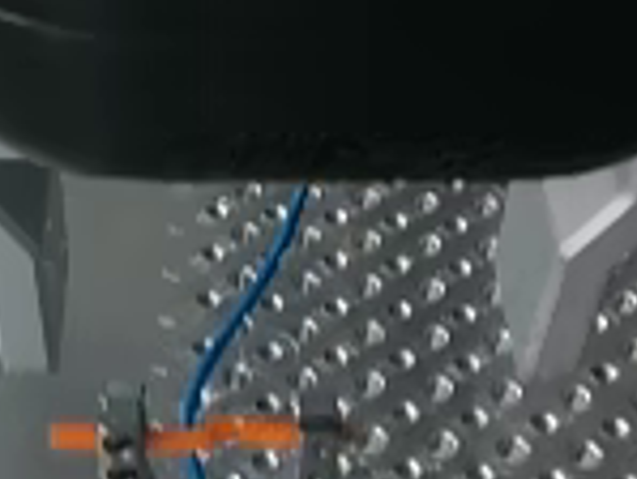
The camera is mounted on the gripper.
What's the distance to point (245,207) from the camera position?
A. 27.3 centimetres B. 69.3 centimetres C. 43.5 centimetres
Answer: C.
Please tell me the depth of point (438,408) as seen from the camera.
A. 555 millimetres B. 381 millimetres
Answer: B.
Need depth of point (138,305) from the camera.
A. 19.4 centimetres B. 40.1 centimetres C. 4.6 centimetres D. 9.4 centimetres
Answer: B.
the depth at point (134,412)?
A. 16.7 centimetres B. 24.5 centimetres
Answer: A.
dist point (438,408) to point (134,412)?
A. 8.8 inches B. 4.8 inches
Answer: A.
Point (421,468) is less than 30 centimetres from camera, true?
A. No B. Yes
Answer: A.
